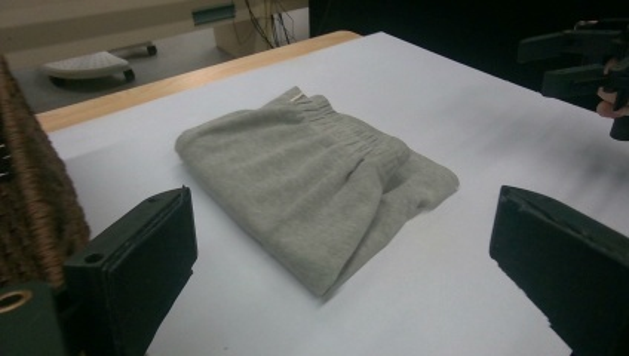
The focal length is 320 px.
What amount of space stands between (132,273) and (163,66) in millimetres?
2149

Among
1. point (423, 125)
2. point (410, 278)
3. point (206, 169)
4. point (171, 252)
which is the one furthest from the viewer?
point (423, 125)

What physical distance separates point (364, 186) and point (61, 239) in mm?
217

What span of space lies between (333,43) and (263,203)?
0.500 m

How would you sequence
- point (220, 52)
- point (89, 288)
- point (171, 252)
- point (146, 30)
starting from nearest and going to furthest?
point (89, 288), point (171, 252), point (146, 30), point (220, 52)

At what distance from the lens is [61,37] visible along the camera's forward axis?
118.7cm

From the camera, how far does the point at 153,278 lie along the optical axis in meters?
0.071

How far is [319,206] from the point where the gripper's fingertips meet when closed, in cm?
16.9

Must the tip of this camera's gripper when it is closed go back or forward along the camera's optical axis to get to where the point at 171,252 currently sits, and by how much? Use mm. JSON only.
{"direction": "back", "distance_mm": 36}

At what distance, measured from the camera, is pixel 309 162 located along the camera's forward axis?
31.7 cm

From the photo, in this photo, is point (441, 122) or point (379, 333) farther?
point (441, 122)

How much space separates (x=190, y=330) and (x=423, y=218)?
21.9 centimetres

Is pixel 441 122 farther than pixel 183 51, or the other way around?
pixel 183 51

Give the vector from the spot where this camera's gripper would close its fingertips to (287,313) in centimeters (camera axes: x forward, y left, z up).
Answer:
(12.3, 3.0, -9.2)

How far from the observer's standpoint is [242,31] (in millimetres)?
1781

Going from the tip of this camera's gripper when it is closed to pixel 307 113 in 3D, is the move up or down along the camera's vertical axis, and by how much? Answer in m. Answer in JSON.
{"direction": "up", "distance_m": 0.080}

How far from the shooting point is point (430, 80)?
51.8 centimetres

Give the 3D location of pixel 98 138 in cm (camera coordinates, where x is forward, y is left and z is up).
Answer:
(38.3, 25.8, 4.8)

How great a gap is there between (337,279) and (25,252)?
253 mm

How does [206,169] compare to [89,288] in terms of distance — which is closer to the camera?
[89,288]

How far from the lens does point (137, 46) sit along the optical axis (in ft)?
6.580

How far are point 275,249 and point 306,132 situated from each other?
140mm

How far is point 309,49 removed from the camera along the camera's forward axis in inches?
25.42

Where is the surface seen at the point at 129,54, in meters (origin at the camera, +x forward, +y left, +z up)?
(2.017, 1.166, 0.785)

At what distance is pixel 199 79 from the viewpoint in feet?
1.770

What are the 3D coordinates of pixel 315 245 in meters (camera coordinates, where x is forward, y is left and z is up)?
(0.254, -0.001, -0.053)

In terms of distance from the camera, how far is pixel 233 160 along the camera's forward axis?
1.032 ft
